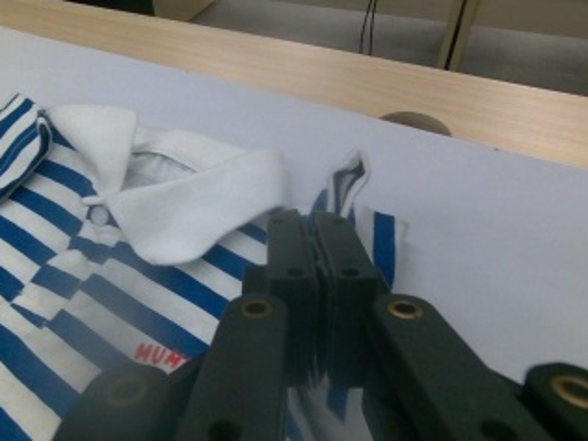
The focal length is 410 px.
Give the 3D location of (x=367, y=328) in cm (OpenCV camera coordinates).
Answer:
(1.3, 1.9, 7.2)

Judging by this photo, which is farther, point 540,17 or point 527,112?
point 540,17

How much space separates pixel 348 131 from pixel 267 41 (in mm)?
164

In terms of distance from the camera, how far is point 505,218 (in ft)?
0.595

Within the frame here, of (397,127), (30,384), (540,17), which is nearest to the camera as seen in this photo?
(30,384)

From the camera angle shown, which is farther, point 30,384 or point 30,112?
point 30,112

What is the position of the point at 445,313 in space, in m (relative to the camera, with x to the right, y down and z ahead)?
(0.056, 0.034, 0.153)

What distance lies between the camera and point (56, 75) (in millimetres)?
278

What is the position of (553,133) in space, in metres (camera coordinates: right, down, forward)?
(0.154, -0.052, 0.249)

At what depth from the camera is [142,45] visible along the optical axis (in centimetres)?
34.6

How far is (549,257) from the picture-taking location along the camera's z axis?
16.7 cm

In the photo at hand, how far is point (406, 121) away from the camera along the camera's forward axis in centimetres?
26.3

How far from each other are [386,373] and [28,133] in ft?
0.706

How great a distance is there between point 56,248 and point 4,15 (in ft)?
1.228

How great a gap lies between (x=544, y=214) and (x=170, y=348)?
166mm

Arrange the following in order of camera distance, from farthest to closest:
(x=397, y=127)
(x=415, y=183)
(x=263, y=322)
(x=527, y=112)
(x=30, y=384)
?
(x=527, y=112), (x=397, y=127), (x=415, y=183), (x=30, y=384), (x=263, y=322)

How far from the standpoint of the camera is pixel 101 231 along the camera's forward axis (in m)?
0.176

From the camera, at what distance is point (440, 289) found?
159mm

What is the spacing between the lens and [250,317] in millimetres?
65

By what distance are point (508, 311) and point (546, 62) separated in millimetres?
1556

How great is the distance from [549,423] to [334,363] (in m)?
0.034

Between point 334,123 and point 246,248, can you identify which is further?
point 334,123

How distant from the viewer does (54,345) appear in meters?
0.145
